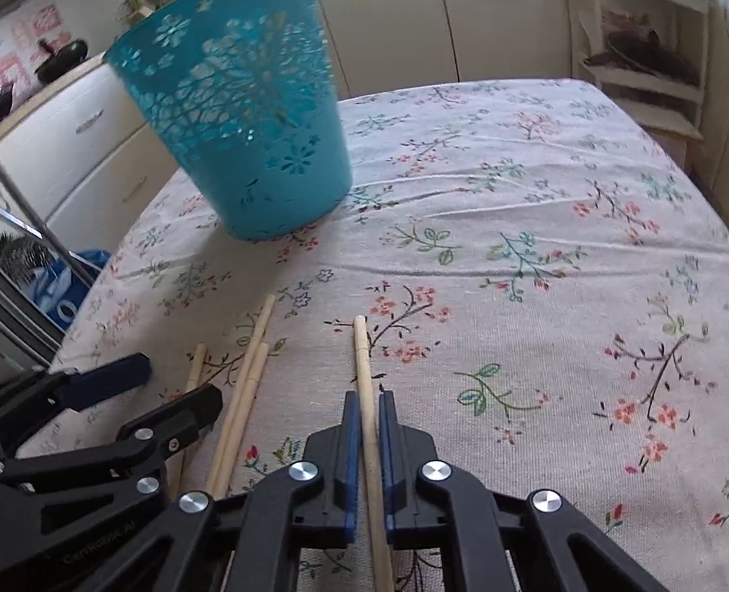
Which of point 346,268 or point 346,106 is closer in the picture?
point 346,268

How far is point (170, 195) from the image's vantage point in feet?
1.077

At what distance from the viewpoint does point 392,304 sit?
16.2 cm

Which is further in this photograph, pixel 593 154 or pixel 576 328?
pixel 593 154

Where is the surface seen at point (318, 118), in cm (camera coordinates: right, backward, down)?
(-2.6, -18.4, -10.3)

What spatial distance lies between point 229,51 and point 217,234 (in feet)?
0.481

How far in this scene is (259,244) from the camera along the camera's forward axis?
224 mm

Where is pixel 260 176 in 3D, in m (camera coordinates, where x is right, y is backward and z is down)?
(-0.059, -0.186, -0.068)

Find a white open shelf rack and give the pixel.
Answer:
(643,51)

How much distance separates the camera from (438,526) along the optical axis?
62 mm

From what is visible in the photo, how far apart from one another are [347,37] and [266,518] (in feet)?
4.030

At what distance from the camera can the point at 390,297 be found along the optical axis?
0.165 meters

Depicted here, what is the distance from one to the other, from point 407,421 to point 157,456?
0.298 ft

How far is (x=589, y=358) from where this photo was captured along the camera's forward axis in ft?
0.383

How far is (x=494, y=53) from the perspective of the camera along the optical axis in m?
0.837

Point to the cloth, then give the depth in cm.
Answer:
(568, 336), 12.6 cm

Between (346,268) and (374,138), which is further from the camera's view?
(374,138)

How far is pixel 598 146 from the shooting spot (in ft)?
0.667

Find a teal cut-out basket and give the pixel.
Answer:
(249,125)

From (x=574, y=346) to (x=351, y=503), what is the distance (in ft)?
0.346
